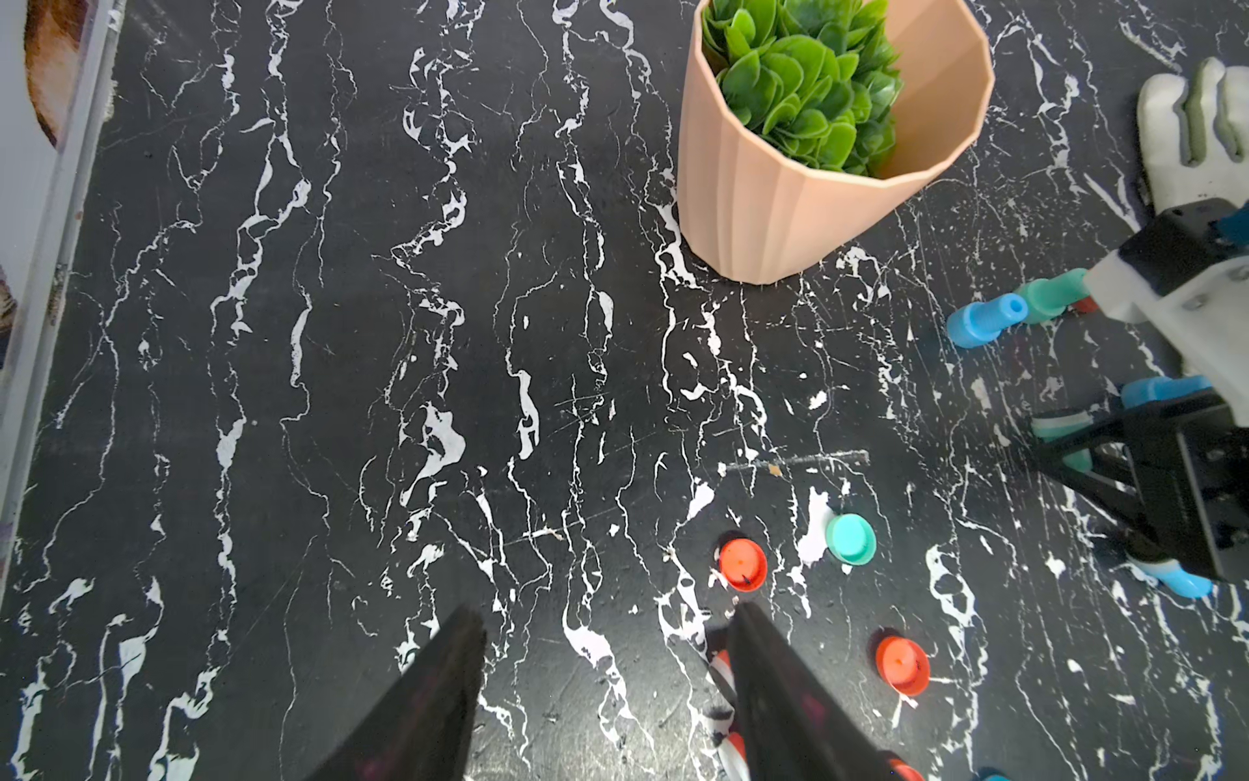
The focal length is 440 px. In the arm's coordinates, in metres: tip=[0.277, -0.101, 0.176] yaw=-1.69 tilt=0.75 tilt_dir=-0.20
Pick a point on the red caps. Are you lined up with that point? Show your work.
Red caps: at (741, 565)
Where the gripper would land if lowered vertically: (591, 559)
Offset right in the image ≈ 0.087 m
Offset up in the image ≈ -0.004 m
Image right, in the arm's axes = (cos(yaw), sin(yaw)) = (cos(-1.69), sin(-1.69)) = (-0.119, -0.993)
Image up, in the arm's axes = (-sin(yaw), cos(yaw)) = (0.993, -0.119)
Move = offset right * image right + offset up * image up = 0.087 * (-0.119, -0.993) + (-0.004) * (0.993, -0.119) = (-0.014, -0.086) m
Target = tip + move = (0.277, -0.101) + (-0.014, -0.086) = (0.263, -0.187) m
Length of the move = sqrt((-0.014)^2 + (-0.086)^2) = 0.087 m
Lined up (within 0.02 m)? 0.087 >= 0.02, so no
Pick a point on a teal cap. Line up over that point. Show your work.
Teal cap: at (851, 537)
Where the gripper would land if lowered vertically: (591, 559)
Offset right in the image ≈ 0.152 m
Offset up in the image ≈ 0.010 m
Image right, in the arm's axes = (cos(yaw), sin(yaw)) = (cos(-1.69), sin(-1.69)) = (-0.119, -0.993)
Image up, in the arm's axes = (-sin(yaw), cos(yaw)) = (0.993, -0.119)
Move = offset right * image right + offset up * image up = 0.152 * (-0.119, -0.993) + 0.010 * (0.993, -0.119) = (-0.008, -0.152) m
Target = tip + move = (0.277, -0.101) + (-0.008, -0.152) = (0.269, -0.253) m
Length of the move = sqrt((-0.008)^2 + (-0.152)^2) = 0.152 m
Lined up before the move (within 0.02 m)? 0.152 >= 0.02, so no
